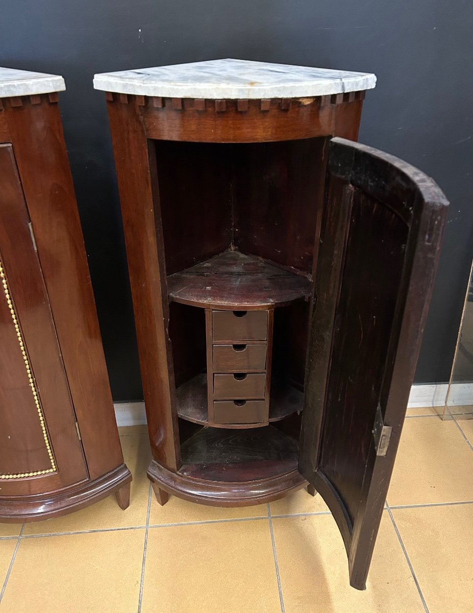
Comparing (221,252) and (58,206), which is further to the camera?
(221,252)

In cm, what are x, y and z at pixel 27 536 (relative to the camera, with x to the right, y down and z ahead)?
(-63, 69, 142)

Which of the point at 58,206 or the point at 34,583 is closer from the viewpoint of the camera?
the point at 58,206

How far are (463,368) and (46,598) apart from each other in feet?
5.06

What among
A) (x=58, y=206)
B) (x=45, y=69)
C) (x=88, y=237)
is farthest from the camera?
(x=88, y=237)

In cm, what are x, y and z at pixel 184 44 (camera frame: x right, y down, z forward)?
(-14, -68, 123)

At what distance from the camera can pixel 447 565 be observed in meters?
1.33

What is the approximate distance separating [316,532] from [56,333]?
0.95 m

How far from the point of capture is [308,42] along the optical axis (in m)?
1.25

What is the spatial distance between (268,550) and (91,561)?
506mm

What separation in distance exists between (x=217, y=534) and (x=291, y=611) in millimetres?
302

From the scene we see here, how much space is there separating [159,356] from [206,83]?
0.65 m

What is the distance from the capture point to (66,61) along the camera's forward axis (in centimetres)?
122

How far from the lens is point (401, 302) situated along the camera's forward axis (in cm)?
73

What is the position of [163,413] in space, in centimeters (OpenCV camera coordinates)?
(-20, 30, 131)

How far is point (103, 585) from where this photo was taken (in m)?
1.28

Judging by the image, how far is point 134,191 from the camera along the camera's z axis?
1013 millimetres

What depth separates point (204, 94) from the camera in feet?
2.79

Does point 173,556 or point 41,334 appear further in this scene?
point 173,556

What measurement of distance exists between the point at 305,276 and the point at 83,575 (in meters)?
1.02

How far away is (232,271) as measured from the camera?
4.26 feet

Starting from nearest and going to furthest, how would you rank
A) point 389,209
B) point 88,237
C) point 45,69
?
point 389,209 → point 45,69 → point 88,237

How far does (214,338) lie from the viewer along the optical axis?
1.20 meters
